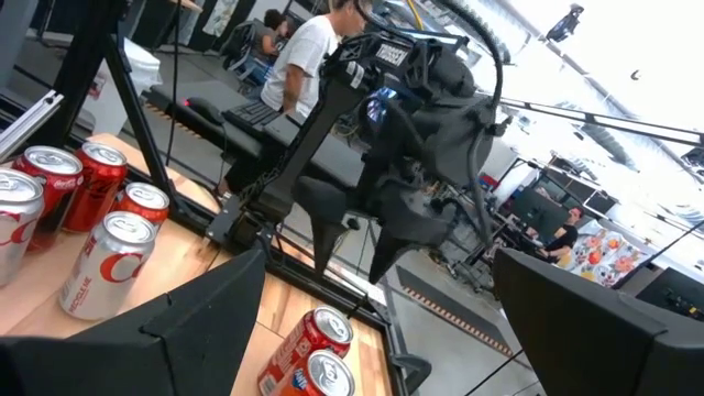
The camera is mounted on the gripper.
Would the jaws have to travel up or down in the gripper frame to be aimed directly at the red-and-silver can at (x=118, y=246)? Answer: Move the gripper down.
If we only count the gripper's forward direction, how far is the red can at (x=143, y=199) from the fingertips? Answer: 33.2 cm.
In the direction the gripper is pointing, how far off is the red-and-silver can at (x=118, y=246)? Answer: The red-and-silver can at (x=118, y=246) is 24.0 cm ahead.
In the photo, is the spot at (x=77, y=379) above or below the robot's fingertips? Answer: In the photo, the spot at (x=77, y=379) is below the robot's fingertips.
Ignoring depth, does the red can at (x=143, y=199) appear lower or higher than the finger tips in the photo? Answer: The red can at (x=143, y=199) is higher in the photo.
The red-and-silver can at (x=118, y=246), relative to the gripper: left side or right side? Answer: Left for the red-and-silver can at (x=118, y=246).
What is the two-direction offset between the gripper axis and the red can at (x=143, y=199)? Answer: Shift 27.8 cm to the left and 10.4 cm down.
